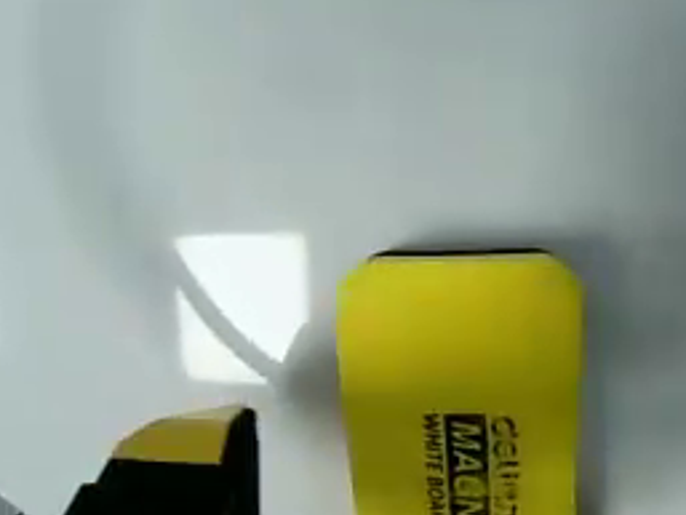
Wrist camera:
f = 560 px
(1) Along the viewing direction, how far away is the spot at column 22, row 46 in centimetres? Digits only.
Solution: 16.2
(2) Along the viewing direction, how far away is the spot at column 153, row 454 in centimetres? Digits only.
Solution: 8.3
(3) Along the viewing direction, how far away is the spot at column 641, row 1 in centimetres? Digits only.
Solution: 11.6
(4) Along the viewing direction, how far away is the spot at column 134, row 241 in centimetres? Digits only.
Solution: 15.4
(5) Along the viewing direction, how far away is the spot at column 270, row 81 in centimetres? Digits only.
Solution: 14.0
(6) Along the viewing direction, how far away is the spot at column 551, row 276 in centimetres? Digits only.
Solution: 10.5
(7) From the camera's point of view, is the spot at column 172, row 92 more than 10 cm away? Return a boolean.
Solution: true
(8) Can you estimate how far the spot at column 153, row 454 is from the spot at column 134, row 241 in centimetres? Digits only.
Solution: 8.3
